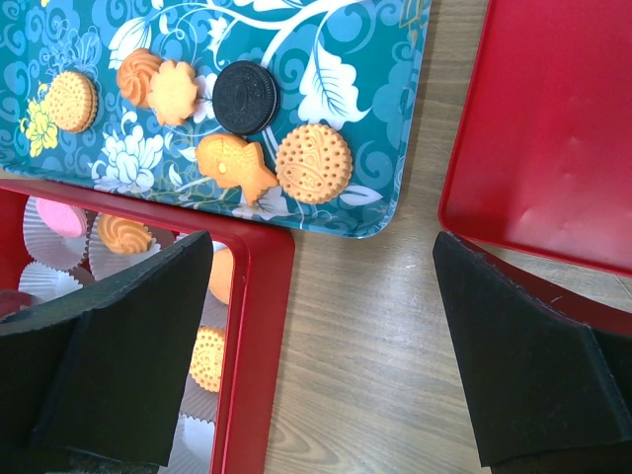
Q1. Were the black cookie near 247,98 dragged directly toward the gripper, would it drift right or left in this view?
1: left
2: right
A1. 2

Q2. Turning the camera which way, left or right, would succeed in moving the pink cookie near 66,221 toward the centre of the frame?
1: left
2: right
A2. 1

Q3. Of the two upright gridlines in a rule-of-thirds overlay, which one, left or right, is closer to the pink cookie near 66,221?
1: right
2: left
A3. 2

